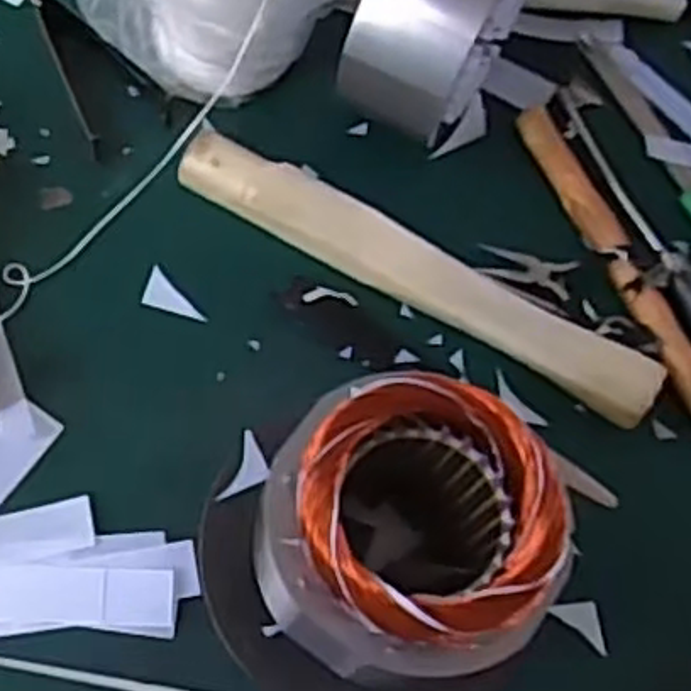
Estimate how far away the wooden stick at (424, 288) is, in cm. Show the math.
Edge pixels: (187, 147), (654, 402)
Real span ≈ 34.6 cm
Span in pixels = sqrt((654 - 187)^2 + (402 - 147)^2) = 532 px
Focal length ≈ 1040 px
Depth = focal length * real span / span in pixels = 1040 * 34.6 / 532 = 67.6 cm
